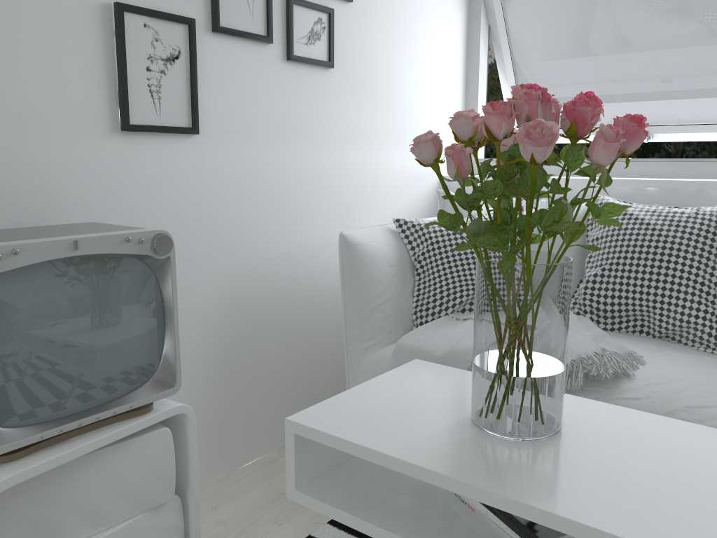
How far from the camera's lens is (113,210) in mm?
1569

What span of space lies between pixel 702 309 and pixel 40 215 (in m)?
1.75

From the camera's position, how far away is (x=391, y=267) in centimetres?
203

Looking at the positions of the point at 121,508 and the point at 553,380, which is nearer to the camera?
the point at 553,380

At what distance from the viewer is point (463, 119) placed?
3.46 feet

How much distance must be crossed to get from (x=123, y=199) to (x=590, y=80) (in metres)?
2.17

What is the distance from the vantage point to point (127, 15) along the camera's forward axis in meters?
1.53

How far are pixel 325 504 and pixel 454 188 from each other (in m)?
1.98

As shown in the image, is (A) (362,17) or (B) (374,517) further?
(A) (362,17)

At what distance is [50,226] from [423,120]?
5.70 ft

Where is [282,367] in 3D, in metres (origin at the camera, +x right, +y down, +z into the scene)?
(-0.26, 0.34, 2.13)

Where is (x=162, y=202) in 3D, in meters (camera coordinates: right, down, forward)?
(-0.53, -0.18, 1.68)

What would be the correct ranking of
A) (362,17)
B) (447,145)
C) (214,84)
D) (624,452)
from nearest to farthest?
(624,452) < (214,84) < (362,17) < (447,145)

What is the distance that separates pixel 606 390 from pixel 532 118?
2.93 feet

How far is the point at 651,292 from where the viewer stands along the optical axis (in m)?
1.87

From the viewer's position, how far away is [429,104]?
8.78ft

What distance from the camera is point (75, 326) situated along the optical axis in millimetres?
1124

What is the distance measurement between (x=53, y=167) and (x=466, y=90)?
6.55 ft

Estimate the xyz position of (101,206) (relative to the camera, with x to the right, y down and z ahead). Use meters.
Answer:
(-0.64, -0.16, 1.54)

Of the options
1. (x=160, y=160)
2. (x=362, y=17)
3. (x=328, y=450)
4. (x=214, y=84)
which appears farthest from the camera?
(x=362, y=17)

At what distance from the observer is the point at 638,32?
2581 millimetres

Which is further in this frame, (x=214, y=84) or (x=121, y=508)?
(x=214, y=84)

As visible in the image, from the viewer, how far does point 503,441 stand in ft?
3.48
